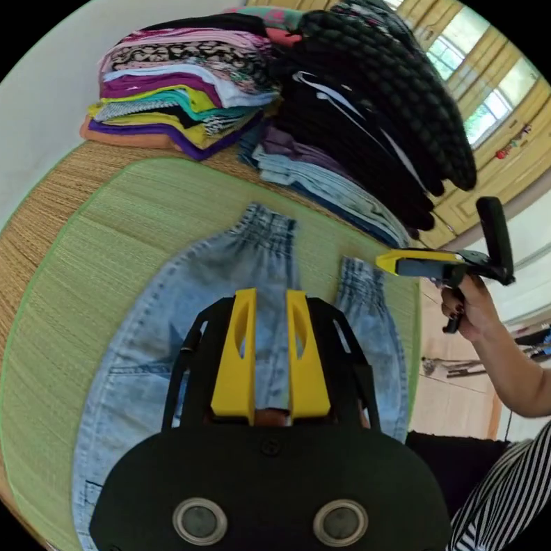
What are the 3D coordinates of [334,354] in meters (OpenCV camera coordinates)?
(0.026, 0.034, 0.078)

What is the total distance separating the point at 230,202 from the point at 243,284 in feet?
0.50

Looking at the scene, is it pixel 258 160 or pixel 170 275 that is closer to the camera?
pixel 170 275

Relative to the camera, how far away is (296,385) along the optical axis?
66 millimetres

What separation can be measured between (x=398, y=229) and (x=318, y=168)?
211 mm

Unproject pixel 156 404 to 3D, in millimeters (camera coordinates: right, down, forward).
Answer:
(-125, 130, 152)

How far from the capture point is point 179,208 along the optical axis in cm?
27.8

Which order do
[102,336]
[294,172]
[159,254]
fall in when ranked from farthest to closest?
1. [294,172]
2. [159,254]
3. [102,336]

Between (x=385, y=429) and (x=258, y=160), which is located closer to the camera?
(x=385, y=429)

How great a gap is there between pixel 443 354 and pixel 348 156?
1.72m

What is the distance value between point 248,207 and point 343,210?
181 millimetres

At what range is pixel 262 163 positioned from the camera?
31.9 centimetres

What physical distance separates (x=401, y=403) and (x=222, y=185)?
47.5 centimetres

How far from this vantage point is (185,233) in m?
0.26

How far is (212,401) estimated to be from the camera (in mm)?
59

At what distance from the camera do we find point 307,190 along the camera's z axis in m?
0.35

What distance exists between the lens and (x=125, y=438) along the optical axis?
12.1cm

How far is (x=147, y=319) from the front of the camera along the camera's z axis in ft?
0.62

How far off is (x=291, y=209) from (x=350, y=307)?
196mm

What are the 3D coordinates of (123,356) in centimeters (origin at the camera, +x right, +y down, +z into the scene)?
(-16.6, 8.2, 16.2)

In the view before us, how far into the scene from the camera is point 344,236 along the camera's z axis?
0.35 m

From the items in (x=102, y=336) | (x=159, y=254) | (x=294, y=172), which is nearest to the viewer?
(x=102, y=336)

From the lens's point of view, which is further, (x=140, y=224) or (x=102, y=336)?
(x=140, y=224)
